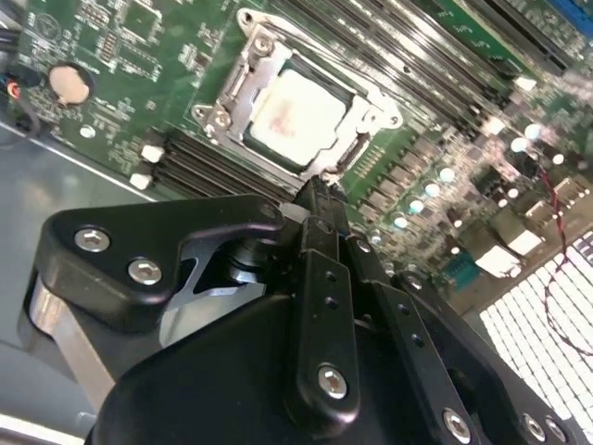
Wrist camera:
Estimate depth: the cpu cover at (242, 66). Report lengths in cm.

18.7 cm.

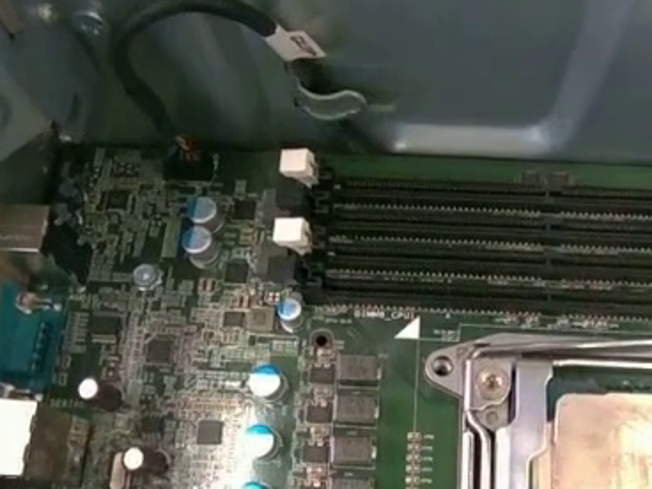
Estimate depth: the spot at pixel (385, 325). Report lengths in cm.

18.6 cm.

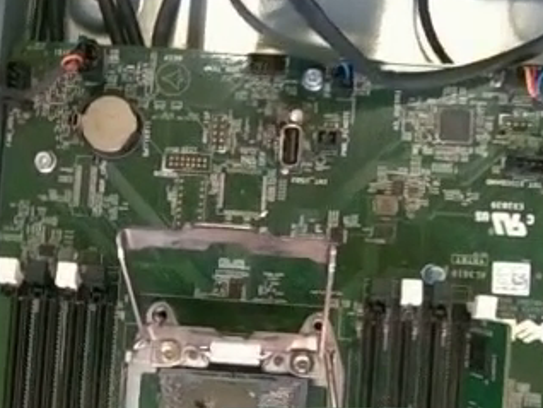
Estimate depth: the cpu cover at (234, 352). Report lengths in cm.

22.7 cm.

